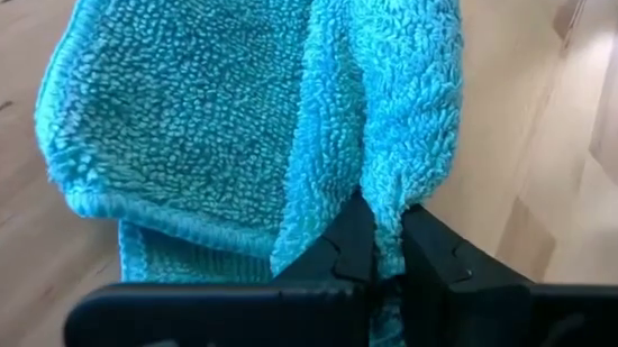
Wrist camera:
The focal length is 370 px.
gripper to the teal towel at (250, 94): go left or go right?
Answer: That's left.
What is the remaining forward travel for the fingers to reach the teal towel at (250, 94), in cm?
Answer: It's 1.2 centimeters.
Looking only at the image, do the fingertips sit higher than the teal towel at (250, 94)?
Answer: No.
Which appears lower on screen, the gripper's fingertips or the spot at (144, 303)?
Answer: The spot at (144, 303) is lower in the shot.
